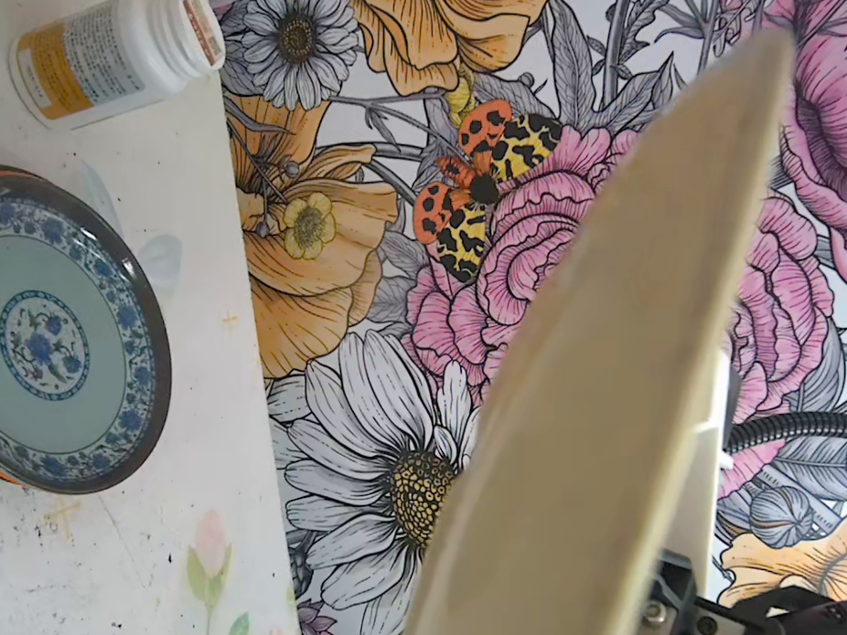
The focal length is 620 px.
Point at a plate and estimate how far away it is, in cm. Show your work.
Pixel: (27, 325)
Edges: (31, 174), (31, 486)
Size in the image = 486 - 174 = 312 px
True size ≈ 14.9 cm
Depth = focal length · true size / size in the image = 620 · 14.9 / 312 = 29.6 cm
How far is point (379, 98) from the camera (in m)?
0.59
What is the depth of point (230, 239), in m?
0.54
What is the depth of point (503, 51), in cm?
55.6
